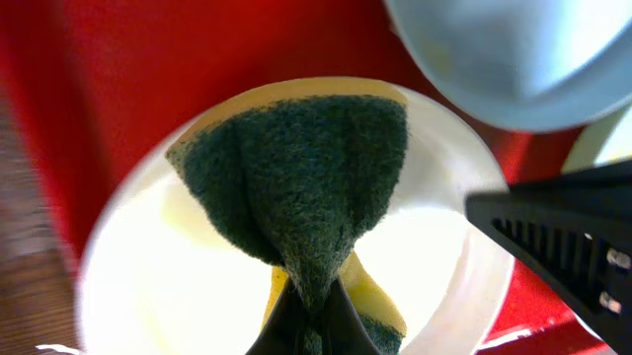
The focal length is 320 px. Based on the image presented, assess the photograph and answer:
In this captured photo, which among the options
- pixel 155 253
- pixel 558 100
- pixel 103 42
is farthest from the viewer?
pixel 558 100

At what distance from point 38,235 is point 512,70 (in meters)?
0.22

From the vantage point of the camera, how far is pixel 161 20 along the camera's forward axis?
0.12 m

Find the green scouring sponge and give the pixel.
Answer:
(307,169)

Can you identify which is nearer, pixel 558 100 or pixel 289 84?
pixel 289 84

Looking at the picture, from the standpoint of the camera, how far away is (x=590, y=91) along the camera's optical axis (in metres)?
0.16

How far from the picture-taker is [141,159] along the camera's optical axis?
129 mm

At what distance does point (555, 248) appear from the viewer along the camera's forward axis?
12.6 centimetres

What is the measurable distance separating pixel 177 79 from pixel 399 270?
0.14 metres

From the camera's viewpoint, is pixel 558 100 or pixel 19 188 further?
pixel 558 100

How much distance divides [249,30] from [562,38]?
153mm

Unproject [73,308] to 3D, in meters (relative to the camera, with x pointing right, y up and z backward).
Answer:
(-0.107, -0.057, -0.140)

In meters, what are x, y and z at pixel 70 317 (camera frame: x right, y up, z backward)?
(-0.109, -0.061, -0.140)

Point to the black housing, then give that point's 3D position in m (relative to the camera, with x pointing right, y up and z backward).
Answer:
(563,237), at (0.093, -0.022, -0.120)

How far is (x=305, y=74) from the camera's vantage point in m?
0.14

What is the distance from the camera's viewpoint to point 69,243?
13.0 cm

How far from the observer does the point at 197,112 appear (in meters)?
0.13

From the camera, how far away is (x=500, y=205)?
14.2 centimetres

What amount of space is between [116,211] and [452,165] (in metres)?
0.15
